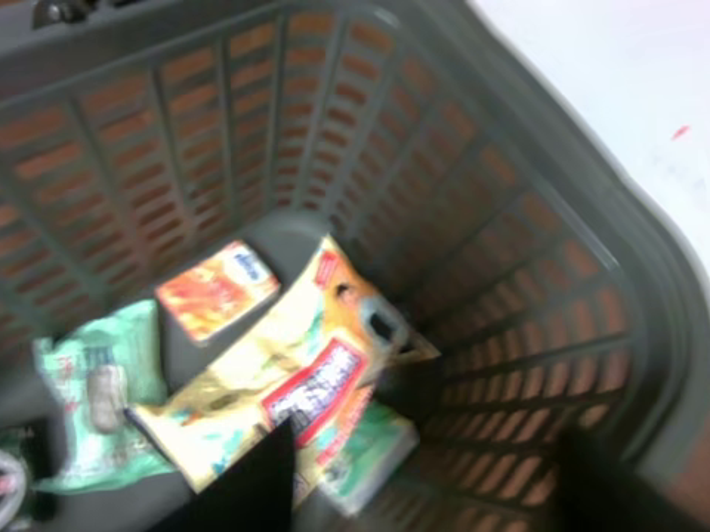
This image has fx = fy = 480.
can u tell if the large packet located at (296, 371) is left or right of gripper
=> left
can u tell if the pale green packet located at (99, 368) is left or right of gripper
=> left
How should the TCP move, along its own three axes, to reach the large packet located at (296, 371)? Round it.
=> left: 10 centimeters / down: 16 centimeters / forward: 22 centimeters
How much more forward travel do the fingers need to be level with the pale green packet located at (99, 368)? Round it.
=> around 19 centimeters
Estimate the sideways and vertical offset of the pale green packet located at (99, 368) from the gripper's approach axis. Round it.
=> left: 22 centimeters / down: 13 centimeters
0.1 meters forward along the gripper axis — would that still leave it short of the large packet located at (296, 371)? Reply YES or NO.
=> YES
